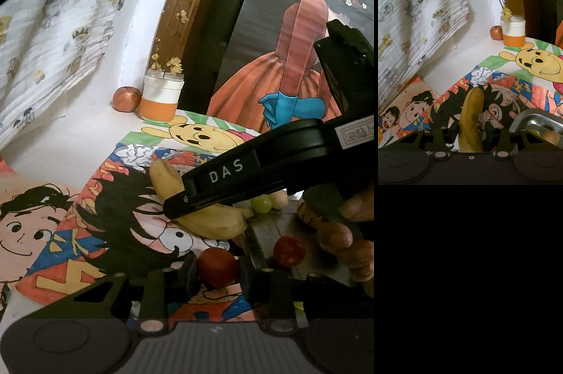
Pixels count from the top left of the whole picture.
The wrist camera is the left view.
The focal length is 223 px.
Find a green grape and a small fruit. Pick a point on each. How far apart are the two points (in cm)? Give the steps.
Green grape: at (261, 204), depth ~ 25.4 cm
Small fruit: at (217, 266), depth ~ 14.4 cm
Offset across the image ~ 6.6 cm
Depth offset = 25.4 - 14.4 = 11.0 cm
Distance = sqrt(offset across the image**2 + depth offset**2) = sqrt(6.6**2 + 11.0**2) = 12.8 cm
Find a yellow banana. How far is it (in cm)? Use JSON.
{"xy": [211, 220], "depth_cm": 18.2}
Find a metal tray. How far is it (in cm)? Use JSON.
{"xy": [262, 239], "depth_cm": 22.0}
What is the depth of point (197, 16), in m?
0.398
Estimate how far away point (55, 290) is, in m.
0.108
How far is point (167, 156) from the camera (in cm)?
30.2
